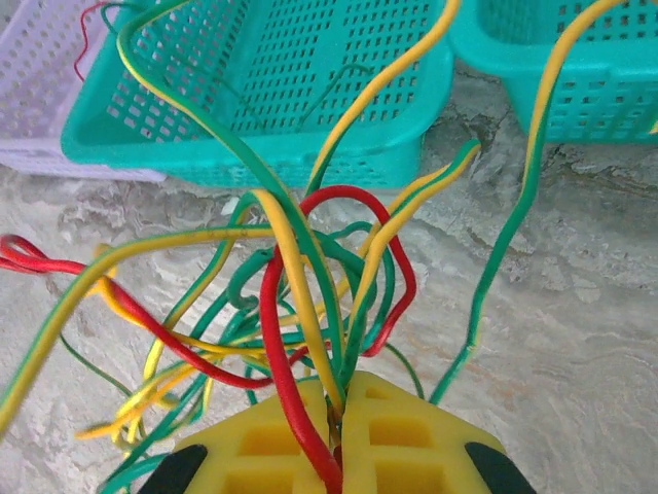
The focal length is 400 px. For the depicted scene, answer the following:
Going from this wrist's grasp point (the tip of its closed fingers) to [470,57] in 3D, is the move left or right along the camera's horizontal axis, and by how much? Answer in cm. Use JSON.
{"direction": "right", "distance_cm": 5.7}

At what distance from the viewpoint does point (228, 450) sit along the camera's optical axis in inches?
2.46

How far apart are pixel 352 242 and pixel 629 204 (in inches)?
6.48

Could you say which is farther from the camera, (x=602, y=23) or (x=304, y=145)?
(x=602, y=23)

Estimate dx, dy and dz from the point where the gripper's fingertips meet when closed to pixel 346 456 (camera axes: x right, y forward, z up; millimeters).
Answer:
(1, -33, 4)

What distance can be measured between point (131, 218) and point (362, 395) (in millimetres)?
360

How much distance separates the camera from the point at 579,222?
22.9 centimetres

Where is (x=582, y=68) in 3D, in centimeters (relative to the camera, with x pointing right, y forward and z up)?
(9.2, 14.6, 6.6)

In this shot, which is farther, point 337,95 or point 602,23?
point 337,95

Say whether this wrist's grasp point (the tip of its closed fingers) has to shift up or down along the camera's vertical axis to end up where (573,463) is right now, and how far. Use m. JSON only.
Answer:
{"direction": "down", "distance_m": 0.068}

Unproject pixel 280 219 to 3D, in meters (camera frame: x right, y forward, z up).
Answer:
(-0.009, 0.070, 0.005)

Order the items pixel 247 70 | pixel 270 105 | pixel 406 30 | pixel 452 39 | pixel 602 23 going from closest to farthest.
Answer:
pixel 452 39
pixel 602 23
pixel 406 30
pixel 270 105
pixel 247 70

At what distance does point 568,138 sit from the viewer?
231 millimetres

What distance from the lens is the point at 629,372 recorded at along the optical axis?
0.642ft

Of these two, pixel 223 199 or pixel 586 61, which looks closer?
pixel 586 61

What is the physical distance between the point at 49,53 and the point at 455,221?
1.749ft

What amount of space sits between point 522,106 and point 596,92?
36 mm

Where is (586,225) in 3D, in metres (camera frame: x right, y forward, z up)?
(0.146, 0.227, 0.012)

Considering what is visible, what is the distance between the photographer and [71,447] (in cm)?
30.7

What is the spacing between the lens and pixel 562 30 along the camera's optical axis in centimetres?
27.6

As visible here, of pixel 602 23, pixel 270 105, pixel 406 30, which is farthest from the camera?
pixel 270 105

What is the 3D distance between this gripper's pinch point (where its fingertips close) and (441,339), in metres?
0.156

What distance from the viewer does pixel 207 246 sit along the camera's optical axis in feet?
1.081

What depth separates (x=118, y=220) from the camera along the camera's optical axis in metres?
0.384

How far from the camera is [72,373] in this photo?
13.18 inches

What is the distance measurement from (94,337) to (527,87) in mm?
366
